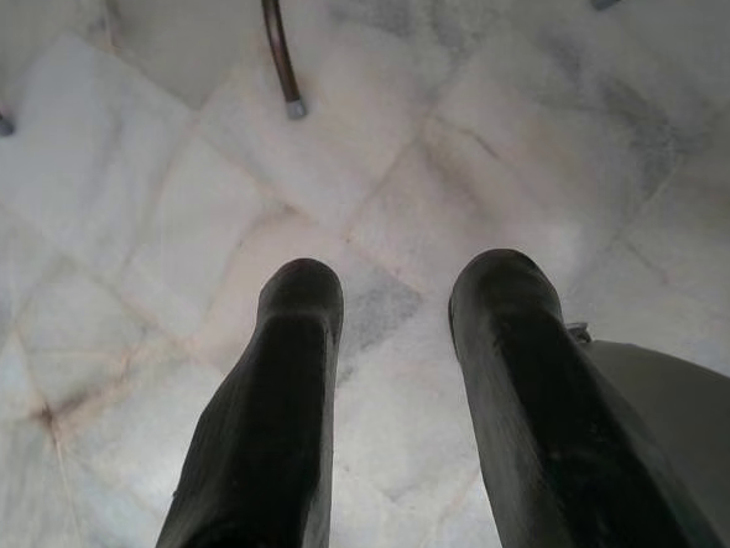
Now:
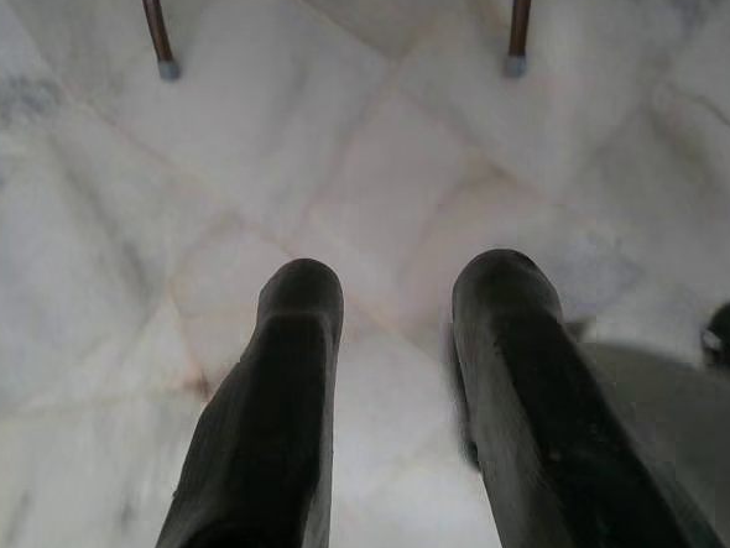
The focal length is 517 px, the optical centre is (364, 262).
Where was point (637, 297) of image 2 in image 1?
[418, 321]
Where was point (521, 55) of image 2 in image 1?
[297, 99]
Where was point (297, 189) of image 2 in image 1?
[117, 233]
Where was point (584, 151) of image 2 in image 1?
[365, 186]
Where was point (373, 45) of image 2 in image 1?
[176, 95]
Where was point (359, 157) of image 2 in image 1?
[168, 201]
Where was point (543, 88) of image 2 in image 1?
[327, 128]
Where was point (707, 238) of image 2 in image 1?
hidden
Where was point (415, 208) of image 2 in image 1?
[217, 246]
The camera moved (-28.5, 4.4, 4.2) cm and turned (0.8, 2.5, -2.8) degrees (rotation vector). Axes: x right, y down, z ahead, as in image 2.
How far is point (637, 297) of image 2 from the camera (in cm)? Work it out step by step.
Match in image 1: (418, 321)
Lens distortion: small
Corrected for the turn = (418, 321) rotated by (-0.8, -2.5, 2.8) degrees = (392, 330)
Disparity in x = 392 − 637 = -245 px
Pixels from centre = 392 − 364 = 28 px
Depth = (focal length × move right − pixels from centre × move ahead) ÷ disparity = (517 × (-28.5) − 28 × 4.2) ÷ (-245) = (-14734.5 − 117.6) ÷ (-245) = -14852.1 ÷ (-245) = 60.6 cm
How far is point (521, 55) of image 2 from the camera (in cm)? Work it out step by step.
Match in image 1: (297, 99)
Lens distortion: small
Corrected for the turn = (297, 99) rotated by (-0.8, -2.5, 2.8) degrees = (282, 102)
Disparity in x = 282 − 521 = -239 px
Pixels from centre = 282 − 364 = -82 px
Depth = (focal length × move right − pixels from centre × move ahead) ÷ disparity = (517 × (-28.5) − (-82) × 4.2) ÷ (-239) = (-14734.5 − (-344.4)) ÷ (-239) = -14390.1 ÷ (-239) = 60.2 cm
